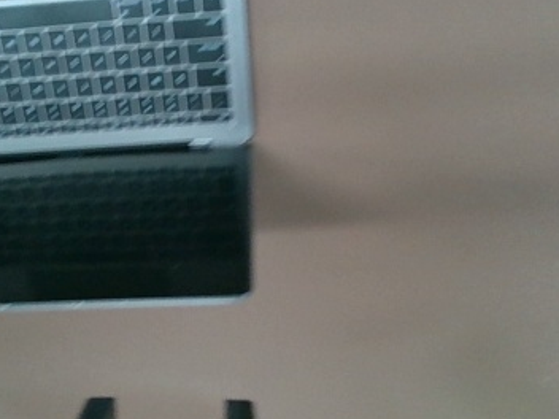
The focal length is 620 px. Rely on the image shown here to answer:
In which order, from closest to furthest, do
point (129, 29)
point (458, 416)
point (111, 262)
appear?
point (111, 262) < point (129, 29) < point (458, 416)

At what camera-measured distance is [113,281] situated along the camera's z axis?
0.337 metres

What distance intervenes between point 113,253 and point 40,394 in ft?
1.025

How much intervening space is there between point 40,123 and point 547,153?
0.409 metres

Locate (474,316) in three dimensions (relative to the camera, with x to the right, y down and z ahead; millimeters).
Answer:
(175, 97, 578)

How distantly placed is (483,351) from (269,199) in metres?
0.253

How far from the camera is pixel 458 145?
51.2 cm

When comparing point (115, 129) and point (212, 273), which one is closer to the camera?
point (212, 273)

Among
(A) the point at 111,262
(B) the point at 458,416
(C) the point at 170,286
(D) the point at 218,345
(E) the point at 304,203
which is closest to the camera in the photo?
(C) the point at 170,286

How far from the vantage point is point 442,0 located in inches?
18.39

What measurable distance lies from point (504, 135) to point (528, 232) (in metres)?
0.092

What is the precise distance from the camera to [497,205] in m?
0.535

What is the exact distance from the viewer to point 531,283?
566mm

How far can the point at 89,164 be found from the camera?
18.81 inches

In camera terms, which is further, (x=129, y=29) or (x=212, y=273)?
(x=129, y=29)

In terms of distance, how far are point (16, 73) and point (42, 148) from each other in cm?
6.3

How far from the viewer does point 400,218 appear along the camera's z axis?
1.755 feet

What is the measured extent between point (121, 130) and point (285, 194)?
0.145 m

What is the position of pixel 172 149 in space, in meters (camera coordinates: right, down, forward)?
(-0.088, -0.048, 0.494)

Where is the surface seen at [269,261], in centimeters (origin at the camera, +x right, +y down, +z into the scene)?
(-1.0, 4.5, 54.5)

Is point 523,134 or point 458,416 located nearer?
point 523,134

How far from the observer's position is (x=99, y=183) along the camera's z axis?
448mm

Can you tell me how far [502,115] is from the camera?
1.655ft
